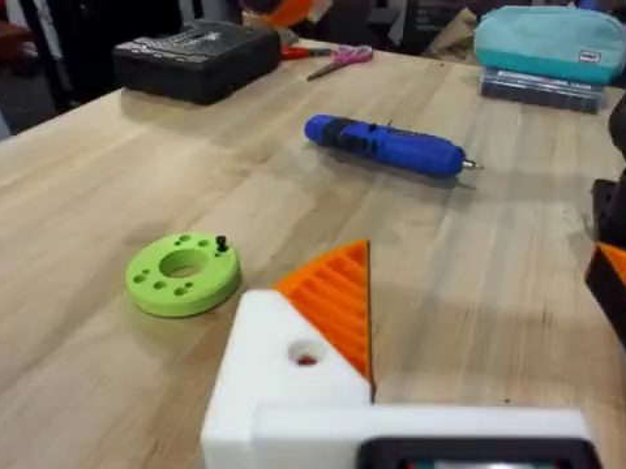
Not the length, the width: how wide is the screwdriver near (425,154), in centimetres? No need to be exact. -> Around 4 centimetres across.
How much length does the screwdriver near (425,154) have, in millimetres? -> I make the screwdriver near (425,154) about 229 millimetres.
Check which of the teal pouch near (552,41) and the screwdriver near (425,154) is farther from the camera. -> The teal pouch is deeper.
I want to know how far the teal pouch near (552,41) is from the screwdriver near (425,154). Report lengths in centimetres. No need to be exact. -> Straight line: 36 centimetres.
